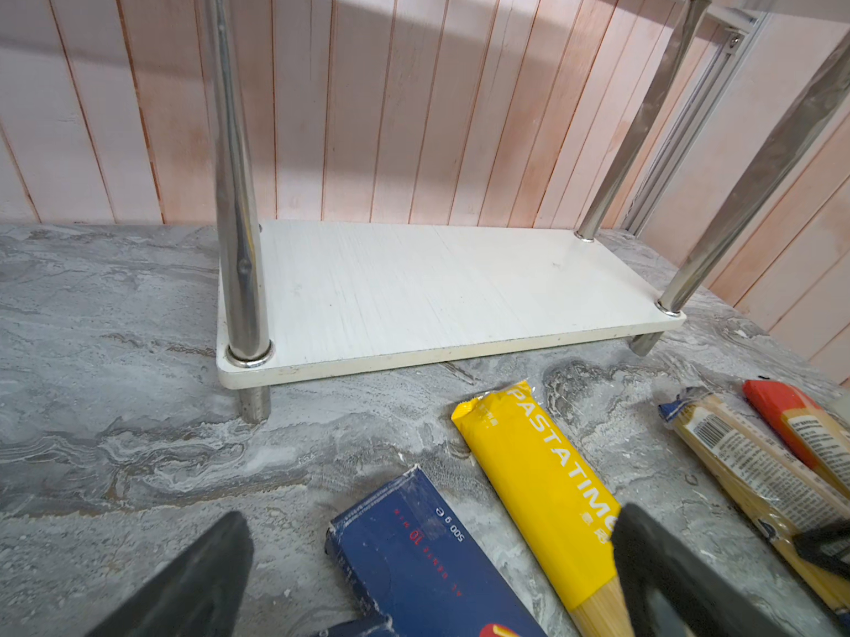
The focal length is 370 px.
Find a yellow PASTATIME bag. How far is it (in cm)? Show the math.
Pixel: (557, 500)
Edges: (508, 512), (587, 464)
Apparent size = √((587 - 508)² + (512 - 464)²) = 92 px
True size ≈ 7.4 cm
Distance = focal length × true size / apparent size = 370 × 7.4 / 92 = 29.8 cm
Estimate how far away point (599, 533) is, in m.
0.258
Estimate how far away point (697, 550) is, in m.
0.300
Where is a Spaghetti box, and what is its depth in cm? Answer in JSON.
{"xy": [428, 585], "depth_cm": 20.4}
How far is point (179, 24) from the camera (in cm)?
38.4
